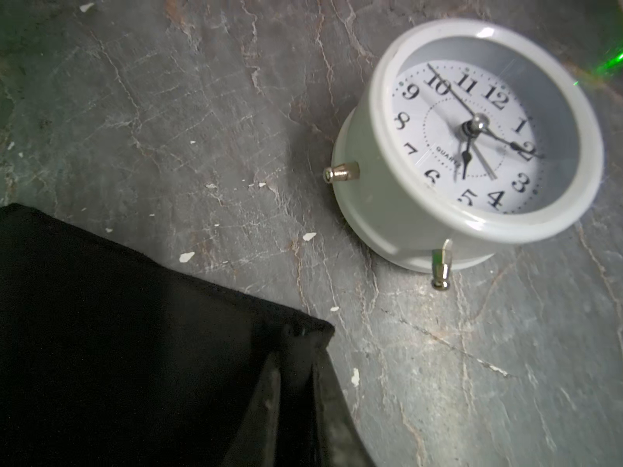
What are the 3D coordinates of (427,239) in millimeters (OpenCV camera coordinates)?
(41, 2, 95)

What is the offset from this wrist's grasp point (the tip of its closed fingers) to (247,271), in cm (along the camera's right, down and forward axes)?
(-2.4, -3.1, 2.0)

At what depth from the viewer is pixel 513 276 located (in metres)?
0.128

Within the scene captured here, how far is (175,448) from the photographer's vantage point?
9.9 centimetres

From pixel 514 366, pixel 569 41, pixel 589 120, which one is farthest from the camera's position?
pixel 569 41

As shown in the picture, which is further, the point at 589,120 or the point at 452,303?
the point at 452,303

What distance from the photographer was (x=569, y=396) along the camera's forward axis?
0.391ft

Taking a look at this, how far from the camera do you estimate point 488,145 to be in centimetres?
9.9

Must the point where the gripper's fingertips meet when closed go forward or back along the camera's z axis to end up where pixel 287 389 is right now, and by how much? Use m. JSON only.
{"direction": "back", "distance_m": 0.021}

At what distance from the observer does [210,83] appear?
0.447ft

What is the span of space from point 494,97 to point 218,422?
160 millimetres

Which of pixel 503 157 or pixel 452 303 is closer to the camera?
pixel 503 157

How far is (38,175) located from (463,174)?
18.5 centimetres

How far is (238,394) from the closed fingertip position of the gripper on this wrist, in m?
0.029

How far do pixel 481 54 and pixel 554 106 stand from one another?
32 mm

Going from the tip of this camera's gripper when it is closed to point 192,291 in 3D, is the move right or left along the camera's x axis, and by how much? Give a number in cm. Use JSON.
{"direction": "left", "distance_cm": 4.7}

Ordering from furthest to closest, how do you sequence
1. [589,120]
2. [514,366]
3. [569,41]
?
[569,41] → [514,366] → [589,120]

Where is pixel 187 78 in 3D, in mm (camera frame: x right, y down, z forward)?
(-68, -79, 136)

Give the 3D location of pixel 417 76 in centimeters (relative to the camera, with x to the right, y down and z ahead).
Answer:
(4.0, -5.6, 9.9)

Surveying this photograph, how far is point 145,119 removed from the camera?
5.05 inches

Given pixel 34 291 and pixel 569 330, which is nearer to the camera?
pixel 34 291

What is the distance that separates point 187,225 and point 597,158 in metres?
0.156

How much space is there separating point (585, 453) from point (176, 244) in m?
0.189

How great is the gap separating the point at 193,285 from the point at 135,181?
0.056 meters

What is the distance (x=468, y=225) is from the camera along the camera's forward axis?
0.265 feet

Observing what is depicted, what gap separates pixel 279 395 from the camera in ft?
0.221

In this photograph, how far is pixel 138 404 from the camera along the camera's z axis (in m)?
0.100
